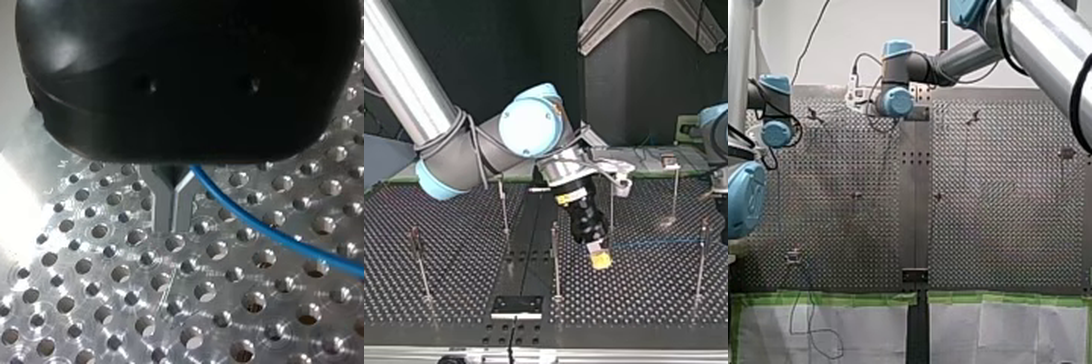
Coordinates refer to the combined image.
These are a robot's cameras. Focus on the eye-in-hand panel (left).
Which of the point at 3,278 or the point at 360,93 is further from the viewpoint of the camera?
the point at 360,93

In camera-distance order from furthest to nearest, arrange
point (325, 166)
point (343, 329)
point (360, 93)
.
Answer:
point (360, 93)
point (325, 166)
point (343, 329)

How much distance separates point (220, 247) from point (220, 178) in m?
0.039

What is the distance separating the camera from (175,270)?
0.663ft

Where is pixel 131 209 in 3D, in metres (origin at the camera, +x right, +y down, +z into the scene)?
(-0.025, 0.014, 0.229)

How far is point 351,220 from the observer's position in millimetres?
198

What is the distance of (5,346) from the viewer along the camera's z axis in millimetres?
196

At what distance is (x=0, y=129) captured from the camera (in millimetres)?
1476

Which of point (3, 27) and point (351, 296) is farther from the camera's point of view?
point (3, 27)

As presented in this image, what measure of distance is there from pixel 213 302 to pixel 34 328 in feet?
0.264

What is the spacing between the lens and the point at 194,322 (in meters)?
0.186

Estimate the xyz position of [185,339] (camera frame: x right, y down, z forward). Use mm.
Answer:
(1, 62, 182)

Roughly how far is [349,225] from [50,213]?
0.144 m

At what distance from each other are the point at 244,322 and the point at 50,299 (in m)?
0.088

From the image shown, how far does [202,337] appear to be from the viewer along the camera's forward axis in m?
0.181

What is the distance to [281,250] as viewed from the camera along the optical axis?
0.197 meters

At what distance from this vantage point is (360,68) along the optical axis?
0.826ft

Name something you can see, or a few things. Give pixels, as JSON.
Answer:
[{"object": "blue cable", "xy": [296, 246]}]
